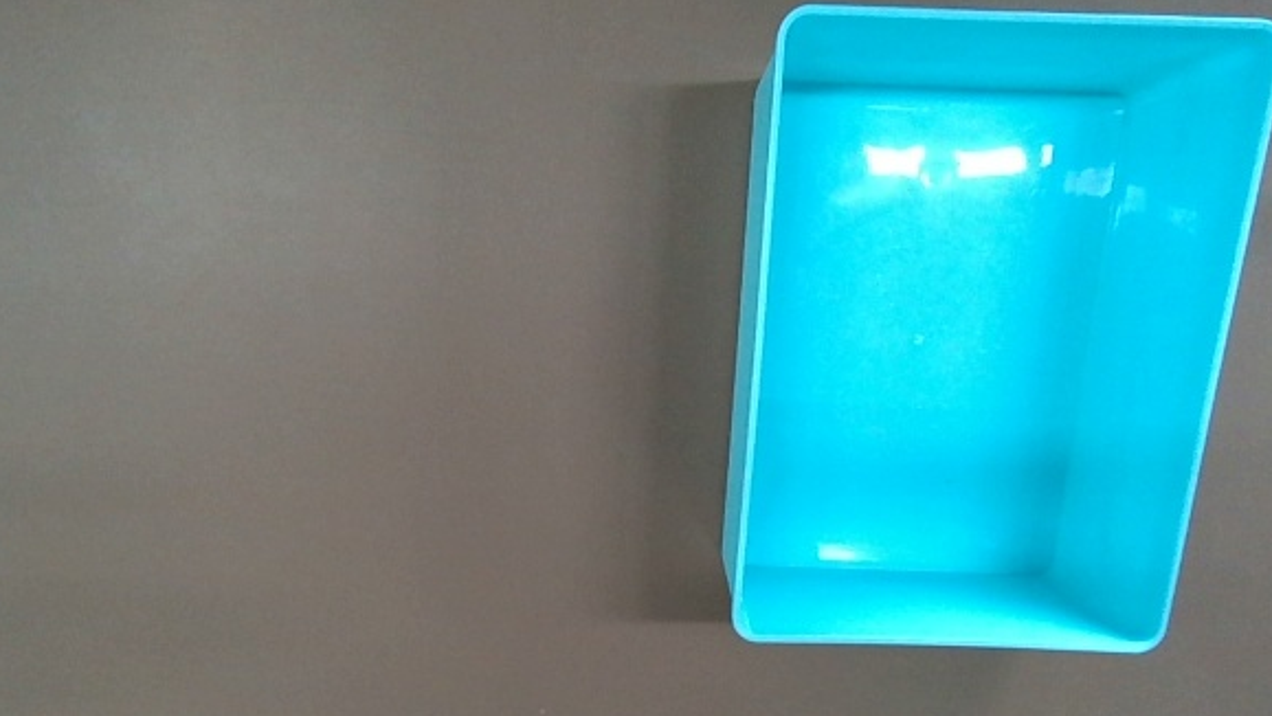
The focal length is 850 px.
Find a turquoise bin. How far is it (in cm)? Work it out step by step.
Pixel: (1191, 348)
Endpoints: (976, 643), (1021, 14)
Apparent size = sqrt((1021 - 976)^2 + (643 - 14)^2) = 631 px
Real size ≈ 31.8 cm
Depth = focal length * real size / apparent size = 850 * 31.8 / 631 = 42.8 cm
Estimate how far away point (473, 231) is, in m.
0.516
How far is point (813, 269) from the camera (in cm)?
51.8
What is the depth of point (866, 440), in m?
0.543
